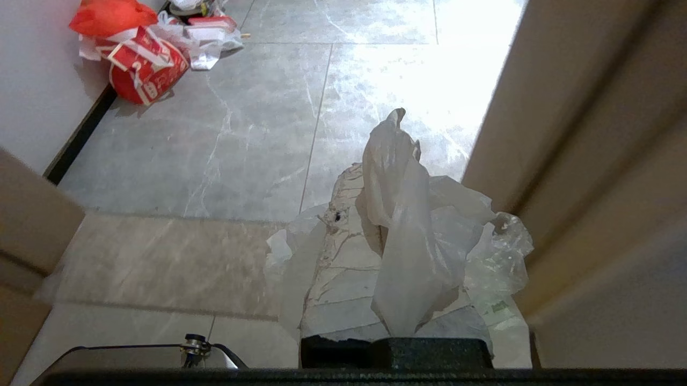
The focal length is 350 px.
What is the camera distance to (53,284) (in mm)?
858

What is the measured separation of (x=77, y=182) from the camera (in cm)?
103.8

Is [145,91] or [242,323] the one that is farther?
[145,91]

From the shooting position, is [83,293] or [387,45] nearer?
[83,293]

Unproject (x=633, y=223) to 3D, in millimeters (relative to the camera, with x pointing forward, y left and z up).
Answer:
(295, -248, -24)

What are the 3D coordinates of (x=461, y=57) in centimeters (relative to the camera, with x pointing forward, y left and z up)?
(126.5, -43.0, 50.9)

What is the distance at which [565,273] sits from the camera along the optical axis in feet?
1.28

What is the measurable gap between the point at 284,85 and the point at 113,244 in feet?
2.39

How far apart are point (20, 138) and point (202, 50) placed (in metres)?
0.65

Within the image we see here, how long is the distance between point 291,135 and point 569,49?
2.865ft

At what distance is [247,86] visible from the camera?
1242 millimetres

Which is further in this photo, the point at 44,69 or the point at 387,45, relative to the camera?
the point at 387,45

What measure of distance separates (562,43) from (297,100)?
3.162ft

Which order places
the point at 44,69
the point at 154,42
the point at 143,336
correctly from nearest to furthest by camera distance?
the point at 143,336 → the point at 44,69 → the point at 154,42

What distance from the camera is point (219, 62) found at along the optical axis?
52.43 inches

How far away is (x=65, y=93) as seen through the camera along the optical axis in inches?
41.98

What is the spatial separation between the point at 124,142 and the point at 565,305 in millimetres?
1253

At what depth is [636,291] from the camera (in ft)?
1.33

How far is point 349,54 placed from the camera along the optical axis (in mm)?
1312

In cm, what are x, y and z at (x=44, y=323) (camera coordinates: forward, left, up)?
(80.6, 69.8, -29.6)

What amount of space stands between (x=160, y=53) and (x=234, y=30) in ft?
1.13

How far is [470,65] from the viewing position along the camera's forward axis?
1235mm

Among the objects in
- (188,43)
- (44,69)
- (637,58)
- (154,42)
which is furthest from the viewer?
(188,43)
